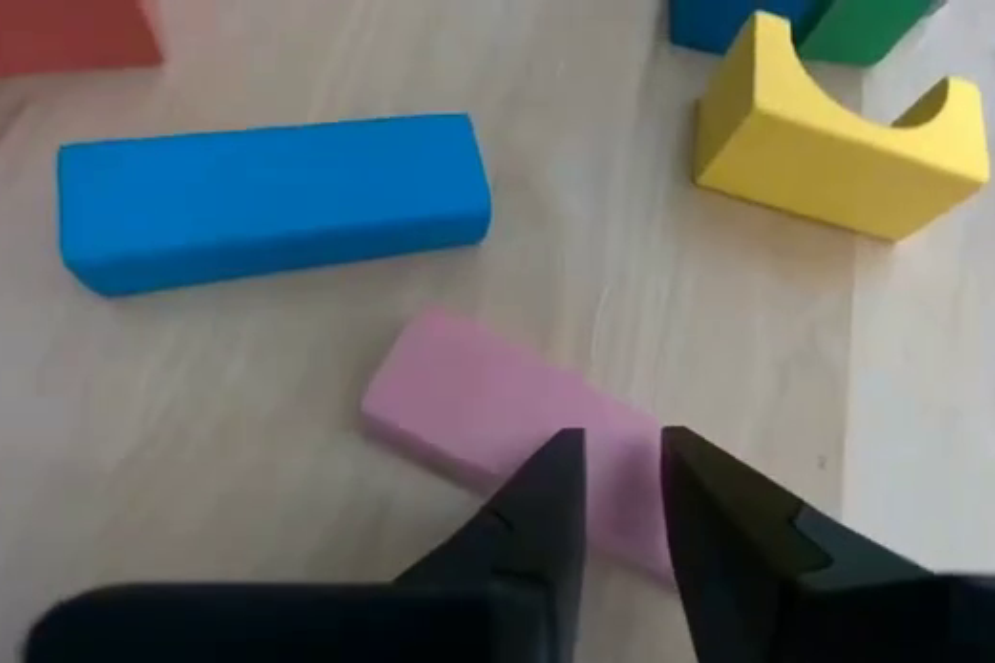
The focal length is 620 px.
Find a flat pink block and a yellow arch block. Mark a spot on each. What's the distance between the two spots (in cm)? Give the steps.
Flat pink block: pixel (495, 425), depth ≈ 11.8 cm
Yellow arch block: pixel (839, 132), depth ≈ 13.3 cm
Gap across the image ≈ 9.5 cm
Depth gap = 13.3 - 11.8 = 1.5 cm
Straight-line distance = sqrt(gap across the image^2 + depth gap^2) = sqrt(9.5^2 + 1.5^2) = 9.6 cm
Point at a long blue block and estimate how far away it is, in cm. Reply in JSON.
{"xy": [270, 197], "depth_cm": 11.3}
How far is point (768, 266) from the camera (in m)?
0.153
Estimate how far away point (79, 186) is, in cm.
10.4
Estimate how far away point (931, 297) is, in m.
0.163
